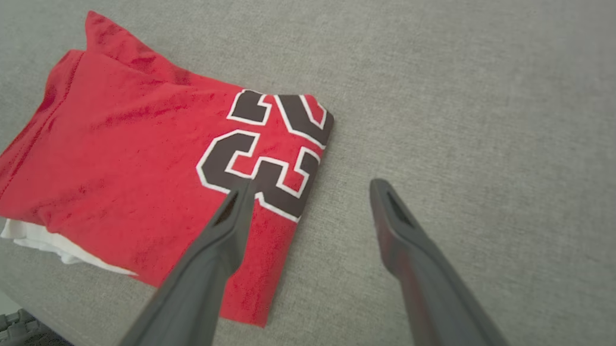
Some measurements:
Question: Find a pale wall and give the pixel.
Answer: No pale wall in this image

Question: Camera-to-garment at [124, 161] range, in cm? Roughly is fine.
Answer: 18 cm

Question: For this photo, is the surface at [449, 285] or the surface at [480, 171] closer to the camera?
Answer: The surface at [449, 285]

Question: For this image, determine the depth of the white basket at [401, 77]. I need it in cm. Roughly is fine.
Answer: Not visible

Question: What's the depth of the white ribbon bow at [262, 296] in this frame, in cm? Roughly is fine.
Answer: Not in frame

